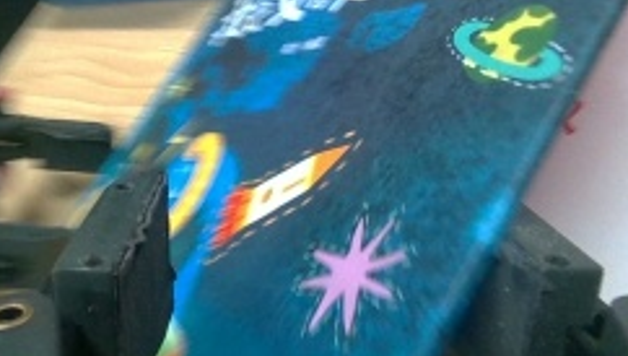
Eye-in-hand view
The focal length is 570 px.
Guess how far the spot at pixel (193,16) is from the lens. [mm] 305 millimeters.
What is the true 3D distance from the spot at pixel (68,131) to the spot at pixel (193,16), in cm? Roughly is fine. 10 centimeters.
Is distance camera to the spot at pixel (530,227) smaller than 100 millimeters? Yep.
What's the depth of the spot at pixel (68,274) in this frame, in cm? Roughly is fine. 7 centimeters.
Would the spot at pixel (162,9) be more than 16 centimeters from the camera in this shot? Yep.
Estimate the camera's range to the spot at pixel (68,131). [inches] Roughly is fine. 10 inches.
